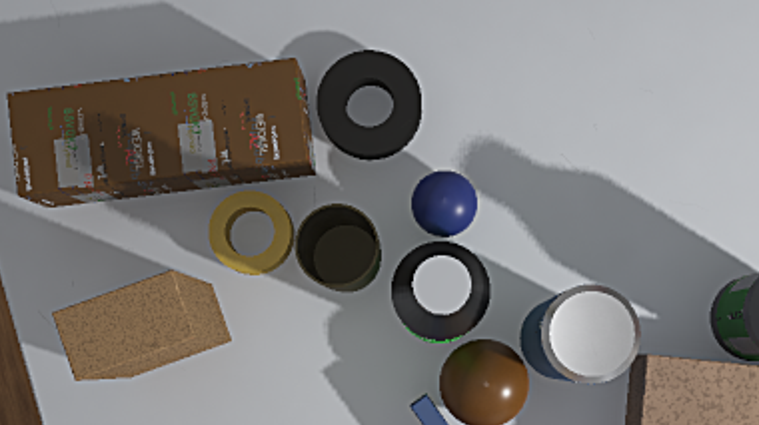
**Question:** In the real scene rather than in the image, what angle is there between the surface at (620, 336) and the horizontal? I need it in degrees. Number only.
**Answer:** 0

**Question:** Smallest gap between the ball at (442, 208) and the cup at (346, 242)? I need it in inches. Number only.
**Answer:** 1.1

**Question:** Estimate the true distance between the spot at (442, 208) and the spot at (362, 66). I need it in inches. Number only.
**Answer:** 4.4

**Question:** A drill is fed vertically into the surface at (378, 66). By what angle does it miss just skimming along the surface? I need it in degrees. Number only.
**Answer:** 89

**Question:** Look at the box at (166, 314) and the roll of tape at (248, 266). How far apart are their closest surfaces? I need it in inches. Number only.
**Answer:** 0.6

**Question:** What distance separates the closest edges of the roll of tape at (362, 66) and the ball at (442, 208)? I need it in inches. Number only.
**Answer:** 1.1

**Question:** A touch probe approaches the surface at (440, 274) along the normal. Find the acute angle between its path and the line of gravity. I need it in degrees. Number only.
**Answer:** 0

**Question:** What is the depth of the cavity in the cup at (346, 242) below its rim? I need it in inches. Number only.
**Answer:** 2.8

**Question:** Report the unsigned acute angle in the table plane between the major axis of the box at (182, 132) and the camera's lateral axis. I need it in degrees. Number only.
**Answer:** 7

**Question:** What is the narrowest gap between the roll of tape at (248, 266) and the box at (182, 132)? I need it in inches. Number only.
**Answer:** 0.3

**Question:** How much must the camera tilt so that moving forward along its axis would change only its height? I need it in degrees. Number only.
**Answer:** 9

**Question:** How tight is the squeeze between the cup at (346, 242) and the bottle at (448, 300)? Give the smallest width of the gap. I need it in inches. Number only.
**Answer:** 0.6

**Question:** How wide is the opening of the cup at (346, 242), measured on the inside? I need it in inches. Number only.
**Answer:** 1.8

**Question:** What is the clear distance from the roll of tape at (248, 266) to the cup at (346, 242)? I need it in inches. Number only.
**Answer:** 0.5

